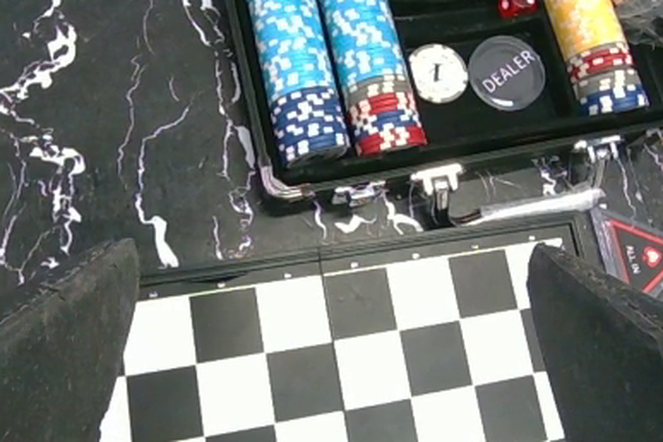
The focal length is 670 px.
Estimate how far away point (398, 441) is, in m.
0.348
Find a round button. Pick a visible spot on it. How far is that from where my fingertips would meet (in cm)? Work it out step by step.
Where the fingertips would meet: at (332, 260), depth ≈ 14.9 cm
Round button: at (507, 69), depth ≈ 42.9 cm
Forward = object depth − fingertip depth = 42.9 − 14.9 = 28.0 cm
Right of the fingertips ≈ 10.9 cm
Down from the fingertips ≈ -8.8 cm
Distance = √(forward² + right² + down²) = √(28.0² + 10.9² + (-8.8)²) = 31.3 cm
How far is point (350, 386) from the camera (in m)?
0.352
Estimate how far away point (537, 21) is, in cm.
43.1
